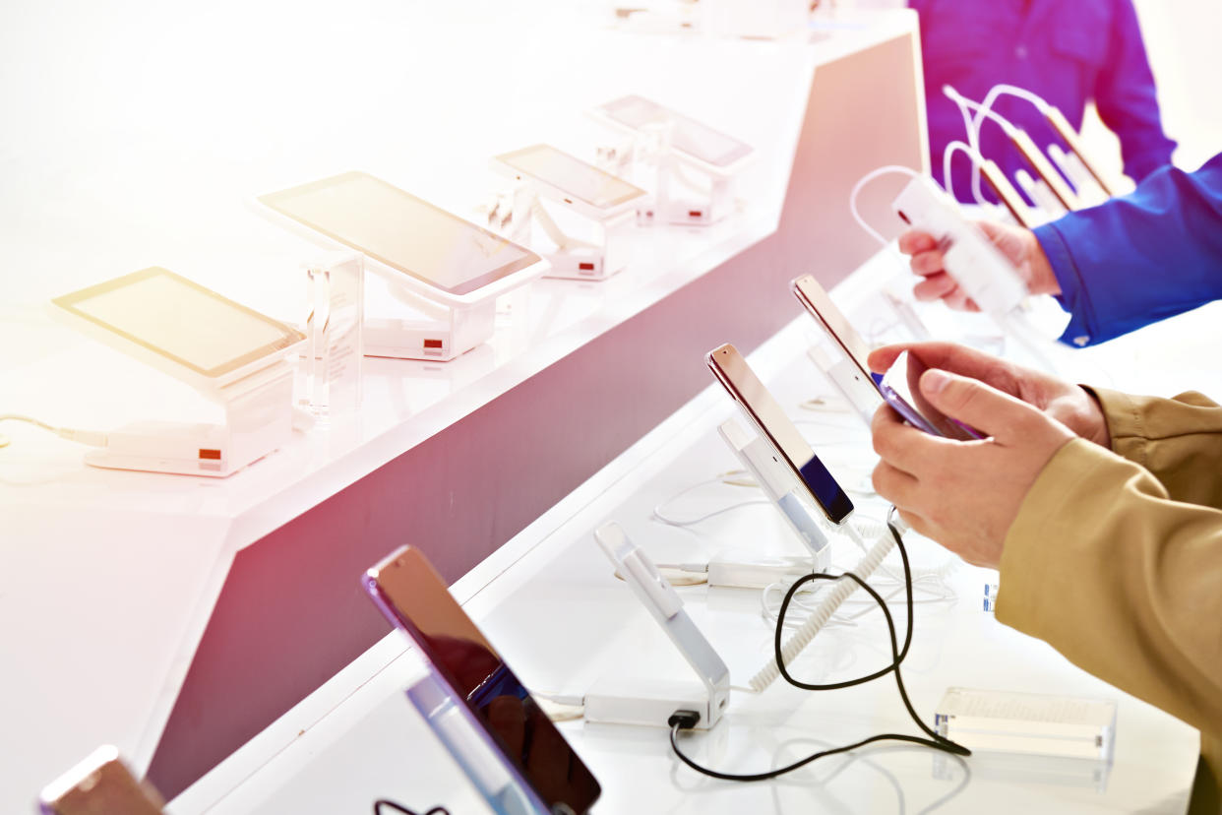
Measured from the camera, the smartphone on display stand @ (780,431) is 145.8 centimetres away.
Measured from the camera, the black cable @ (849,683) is 142.0 centimetres away.
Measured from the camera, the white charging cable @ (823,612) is 145.6 centimetres away.
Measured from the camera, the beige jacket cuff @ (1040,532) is 120.0 centimetres away.
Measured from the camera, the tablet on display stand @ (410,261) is 146.1 centimetres away.
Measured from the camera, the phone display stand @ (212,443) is 124.1 centimetres away.
